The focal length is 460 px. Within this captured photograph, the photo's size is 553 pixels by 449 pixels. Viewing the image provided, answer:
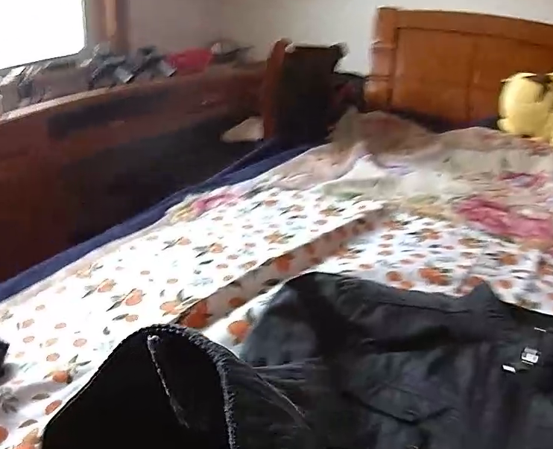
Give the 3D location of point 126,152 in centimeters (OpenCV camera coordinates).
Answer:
(-46.0, -24.1, 139.8)

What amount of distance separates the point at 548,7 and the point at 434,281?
149.1cm

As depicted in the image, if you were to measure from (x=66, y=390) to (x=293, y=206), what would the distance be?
1.864 ft

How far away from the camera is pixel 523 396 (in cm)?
36.5

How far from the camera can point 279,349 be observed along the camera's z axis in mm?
411

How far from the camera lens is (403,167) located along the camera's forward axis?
1.140 meters

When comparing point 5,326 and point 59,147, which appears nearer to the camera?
point 5,326

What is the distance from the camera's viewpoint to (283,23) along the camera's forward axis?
2012 millimetres

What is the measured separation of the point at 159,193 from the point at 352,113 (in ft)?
2.283

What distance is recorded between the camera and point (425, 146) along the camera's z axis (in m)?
1.357

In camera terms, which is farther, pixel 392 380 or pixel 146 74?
pixel 146 74

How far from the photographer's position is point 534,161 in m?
1.180

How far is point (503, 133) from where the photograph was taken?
4.442ft

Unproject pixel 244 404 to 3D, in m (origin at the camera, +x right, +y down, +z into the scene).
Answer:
(-0.007, 0.037, 0.092)

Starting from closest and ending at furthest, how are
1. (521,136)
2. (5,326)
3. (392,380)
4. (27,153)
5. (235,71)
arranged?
(392,380)
(5,326)
(27,153)
(521,136)
(235,71)

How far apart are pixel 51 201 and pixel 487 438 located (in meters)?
1.174

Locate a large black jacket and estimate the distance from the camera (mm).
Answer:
(539, 435), 315 mm

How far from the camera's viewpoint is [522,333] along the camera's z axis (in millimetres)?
447
